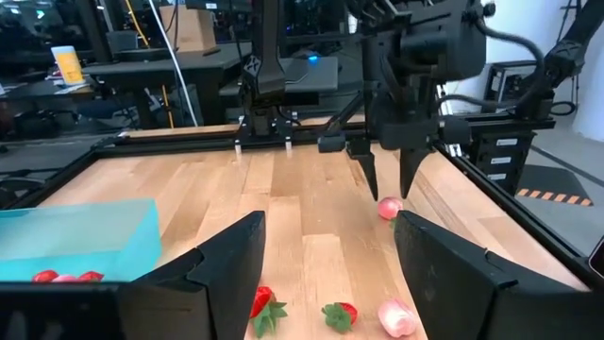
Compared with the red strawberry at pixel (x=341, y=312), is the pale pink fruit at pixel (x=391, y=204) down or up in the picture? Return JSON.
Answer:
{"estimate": "up"}
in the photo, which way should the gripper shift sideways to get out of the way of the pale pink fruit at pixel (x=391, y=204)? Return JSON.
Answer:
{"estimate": "left"}
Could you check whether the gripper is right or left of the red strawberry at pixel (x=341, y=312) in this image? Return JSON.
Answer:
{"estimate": "left"}
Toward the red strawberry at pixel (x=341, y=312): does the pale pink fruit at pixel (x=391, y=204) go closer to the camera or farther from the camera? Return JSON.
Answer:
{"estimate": "closer"}
